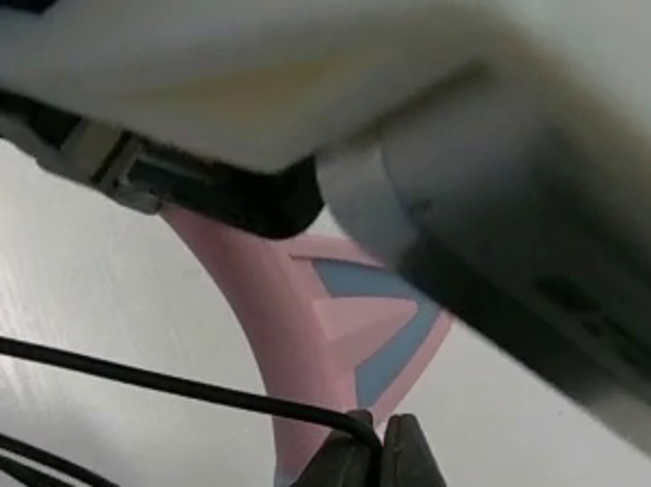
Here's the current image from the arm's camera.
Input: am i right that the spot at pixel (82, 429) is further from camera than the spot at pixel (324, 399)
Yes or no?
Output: Yes.
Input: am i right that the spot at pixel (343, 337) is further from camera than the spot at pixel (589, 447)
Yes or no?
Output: No.
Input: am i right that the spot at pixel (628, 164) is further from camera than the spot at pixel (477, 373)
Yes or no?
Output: No.
